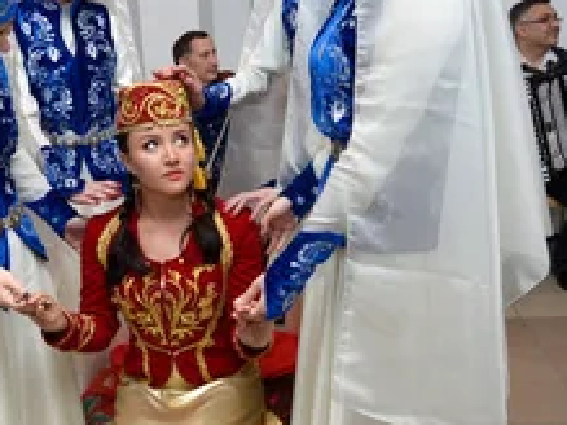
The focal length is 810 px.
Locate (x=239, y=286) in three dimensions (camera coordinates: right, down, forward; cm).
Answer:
(-9, 15, 169)

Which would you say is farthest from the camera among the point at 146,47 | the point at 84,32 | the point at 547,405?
the point at 146,47

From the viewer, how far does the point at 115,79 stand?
2.50m

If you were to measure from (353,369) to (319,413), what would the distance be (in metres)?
0.20

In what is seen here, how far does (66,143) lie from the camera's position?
2413 millimetres

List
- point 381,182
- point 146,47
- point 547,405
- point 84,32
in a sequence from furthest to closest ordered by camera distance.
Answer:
1. point 146,47
2. point 547,405
3. point 84,32
4. point 381,182

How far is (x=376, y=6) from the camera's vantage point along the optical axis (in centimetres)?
137

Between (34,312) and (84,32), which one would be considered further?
(84,32)

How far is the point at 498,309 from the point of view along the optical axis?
1486mm

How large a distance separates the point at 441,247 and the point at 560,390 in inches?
75.2

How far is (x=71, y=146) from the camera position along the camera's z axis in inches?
95.4

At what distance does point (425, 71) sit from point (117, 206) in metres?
0.84

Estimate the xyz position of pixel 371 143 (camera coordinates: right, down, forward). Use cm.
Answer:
(14, -11, 137)

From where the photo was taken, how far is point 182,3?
4037 millimetres

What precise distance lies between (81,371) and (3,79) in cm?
82

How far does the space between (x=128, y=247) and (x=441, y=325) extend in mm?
655

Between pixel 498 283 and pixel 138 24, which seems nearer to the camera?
pixel 498 283

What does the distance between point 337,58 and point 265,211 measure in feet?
1.29

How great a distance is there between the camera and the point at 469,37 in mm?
1370

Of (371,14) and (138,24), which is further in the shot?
(138,24)

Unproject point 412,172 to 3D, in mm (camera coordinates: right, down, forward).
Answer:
(212, -66, 1375)

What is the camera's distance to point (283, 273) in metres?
1.48

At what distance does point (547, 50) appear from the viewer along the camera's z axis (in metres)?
4.03
